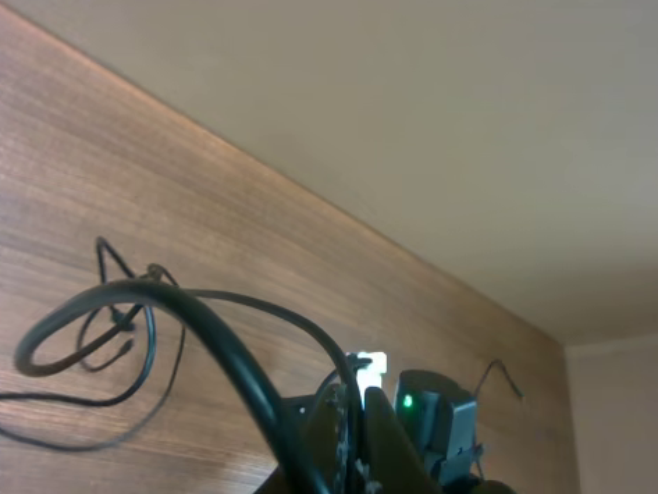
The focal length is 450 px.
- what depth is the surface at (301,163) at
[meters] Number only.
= 0.639
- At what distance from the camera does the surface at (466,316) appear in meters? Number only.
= 0.829
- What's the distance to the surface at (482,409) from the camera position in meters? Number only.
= 0.767
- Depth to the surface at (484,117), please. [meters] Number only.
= 0.516
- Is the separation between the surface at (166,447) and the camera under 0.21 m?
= No
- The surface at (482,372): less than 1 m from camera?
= Yes
